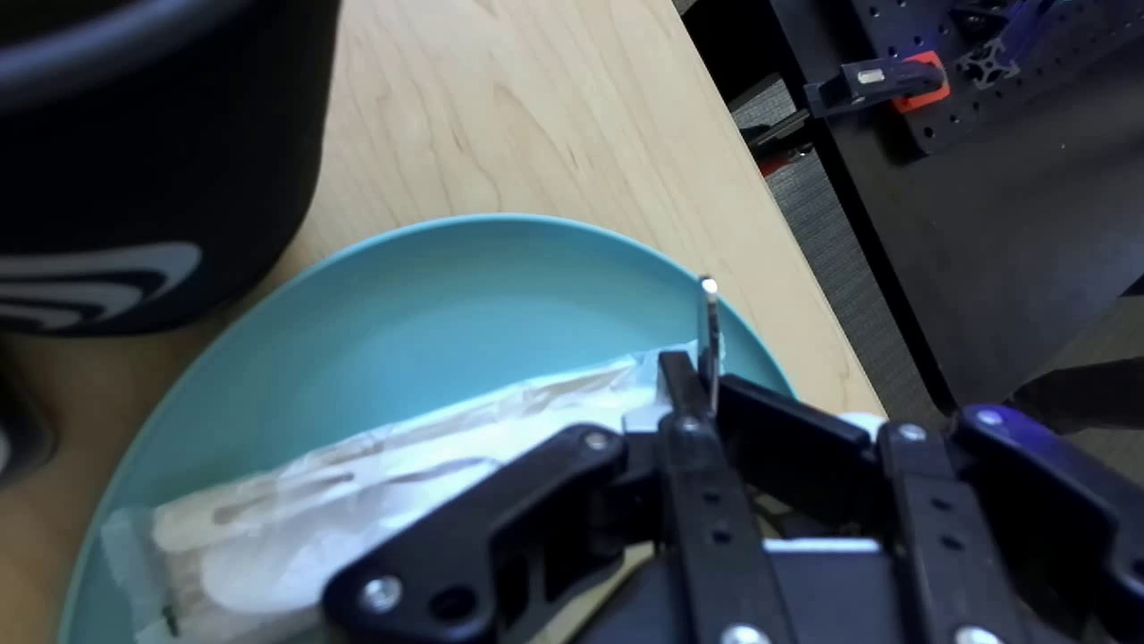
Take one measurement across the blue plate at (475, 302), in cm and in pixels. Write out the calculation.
Actual size ≈ 19.0 cm
Edges: (92, 523), (624, 238)
Size in the image = √((624 − 92)² + (523 − 238)²) = 604 px
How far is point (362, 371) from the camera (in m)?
0.223
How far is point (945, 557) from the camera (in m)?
0.083
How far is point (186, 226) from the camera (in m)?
0.099
